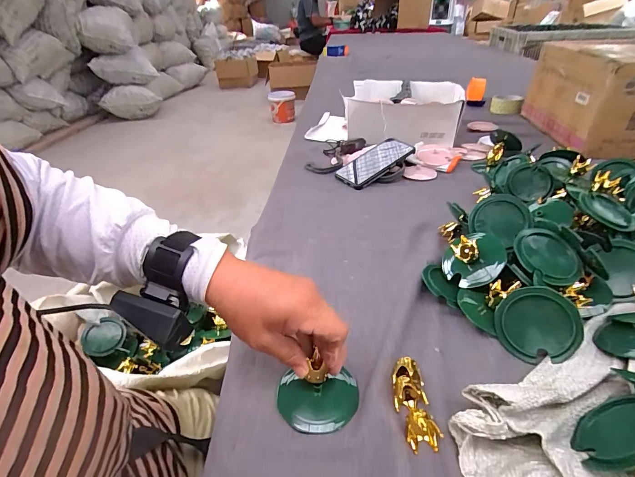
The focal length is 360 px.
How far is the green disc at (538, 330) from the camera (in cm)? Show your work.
Edges: (494, 325), (583, 325)
True size: about 9.0 cm
Apparent size = 583 - 494 = 89 px
Depth = focal length * true size / apparent size = 360 * 9.0 / 89 = 36.4 cm
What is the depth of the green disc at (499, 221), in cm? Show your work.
Edges: (476, 203), (528, 227)
True size: about 7.2 cm
Apparent size = sqrt((528 - 476)^2 + (227 - 203)^2) = 57 px
Depth = focal length * true size / apparent size = 360 * 7.2 / 57 = 45.5 cm
